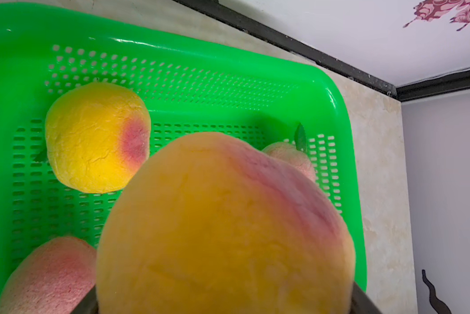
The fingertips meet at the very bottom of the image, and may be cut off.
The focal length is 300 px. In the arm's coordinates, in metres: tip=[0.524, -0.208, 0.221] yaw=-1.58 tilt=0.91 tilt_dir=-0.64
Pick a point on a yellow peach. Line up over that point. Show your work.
Yellow peach: pixel (224, 271)
Going straight down, the gripper lands at: (220, 299)
Gap right in the image: about -0.018 m
Gap up in the image: about 0.015 m
Image right, in the arm's axes = (cos(yaw), sin(yaw)) = (cos(-1.58), sin(-1.58)) = (-0.009, -1.000)
Image up, in the arm's axes = (-sin(yaw), cos(yaw)) = (1.000, -0.009)
Move = gap right * image right + gap up * image up = -0.018 * (-0.009, -1.000) + 0.015 * (1.000, -0.009) = (0.015, 0.018) m
Target = tip + move = (0.524, -0.208) + (0.015, 0.018) = (0.539, -0.190) m
Length of the move = sqrt(0.015^2 + 0.018^2) = 0.023 m
Lined up already (within 0.02 m)? 0.023 >= 0.02, so no
